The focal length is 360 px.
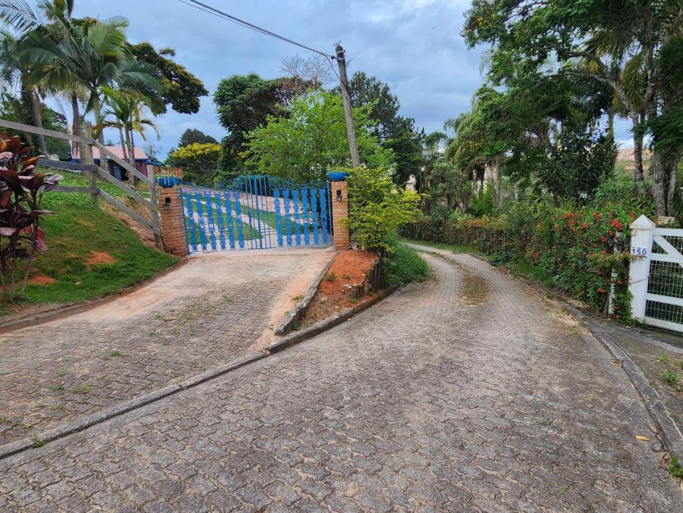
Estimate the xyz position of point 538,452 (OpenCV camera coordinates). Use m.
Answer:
(1.42, 1.41, 2.51)

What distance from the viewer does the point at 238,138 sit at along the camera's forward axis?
29.5 meters

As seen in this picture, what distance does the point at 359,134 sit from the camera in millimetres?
14439

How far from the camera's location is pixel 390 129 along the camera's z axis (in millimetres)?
27691

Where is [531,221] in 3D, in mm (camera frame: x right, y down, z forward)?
(5901, -1077, 10787)

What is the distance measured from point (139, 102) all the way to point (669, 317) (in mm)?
24514

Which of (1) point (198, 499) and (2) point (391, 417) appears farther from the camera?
(2) point (391, 417)

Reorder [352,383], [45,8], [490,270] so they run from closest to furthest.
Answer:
[352,383] → [490,270] → [45,8]

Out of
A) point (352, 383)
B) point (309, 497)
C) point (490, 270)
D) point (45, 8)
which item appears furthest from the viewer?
point (45, 8)

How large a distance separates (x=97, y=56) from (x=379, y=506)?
1876cm

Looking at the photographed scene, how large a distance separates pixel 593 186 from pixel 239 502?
540 inches

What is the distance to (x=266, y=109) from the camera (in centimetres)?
2765

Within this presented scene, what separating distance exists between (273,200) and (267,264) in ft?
6.59

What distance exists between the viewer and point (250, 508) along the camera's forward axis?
215 cm

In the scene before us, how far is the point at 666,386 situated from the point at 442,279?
22.7ft

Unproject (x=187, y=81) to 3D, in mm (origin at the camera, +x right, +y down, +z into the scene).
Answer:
(-14469, -16646, 36074)

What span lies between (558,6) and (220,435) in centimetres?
988

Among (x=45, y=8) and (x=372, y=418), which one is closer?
(x=372, y=418)

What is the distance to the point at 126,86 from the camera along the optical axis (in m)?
17.7

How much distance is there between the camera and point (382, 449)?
2628 mm

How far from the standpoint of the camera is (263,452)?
2.62m

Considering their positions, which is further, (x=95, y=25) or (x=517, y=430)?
(x=95, y=25)

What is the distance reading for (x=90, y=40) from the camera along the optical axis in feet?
49.2
